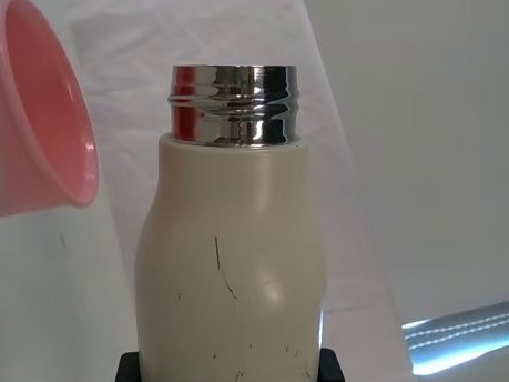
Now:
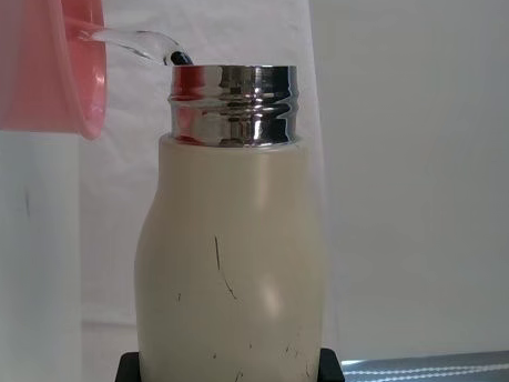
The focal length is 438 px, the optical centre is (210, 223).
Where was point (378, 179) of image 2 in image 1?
[408, 133]
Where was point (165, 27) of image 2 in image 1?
[161, 38]
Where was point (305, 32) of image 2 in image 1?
[299, 8]
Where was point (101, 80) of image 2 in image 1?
[91, 147]
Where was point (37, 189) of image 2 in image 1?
[71, 229]
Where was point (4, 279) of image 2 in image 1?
[57, 321]
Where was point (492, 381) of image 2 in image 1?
out of view
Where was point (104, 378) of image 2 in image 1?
out of view
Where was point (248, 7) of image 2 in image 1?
out of view
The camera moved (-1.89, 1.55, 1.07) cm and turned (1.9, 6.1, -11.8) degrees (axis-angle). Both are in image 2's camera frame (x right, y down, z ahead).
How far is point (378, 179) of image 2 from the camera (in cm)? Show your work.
Same point in image 1: (408, 133)
Lens distortion: small
With the camera's turn undone = (408, 133) rotated by (-1.9, -6.1, 11.8) degrees = (366, 187)
Shift in x = 366 - 378 = -12 px
Pixels from centre = 366 - 210 = 156 px
Depth = (focal length · move right - pixels from centre · move ahead) / shift = (438 · (-1.89) - 156 · 1.07) / (-12) = (-827.82 - 166.92) / (-12) = -994.74 / (-12) = 82.9 cm
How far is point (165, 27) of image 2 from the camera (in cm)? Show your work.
Same point in image 1: (161, 38)
Lens distortion: small
With the camera's turn undone = (161, 38) rotated by (-1.9, -6.1, 11.8) degrees = (152, 42)
Shift in y = 42 - 27 = 15 px
Pixels from centre = 42 - 223 = -181 px
Depth = (focal length · move down - pixels from centre · move ahead) / shift = (438 · 1.55 - (-181) · 1.07) / 15 = (678.9 - (-193.67)) / 15 = 872.57 / 15 = 58.2 cm
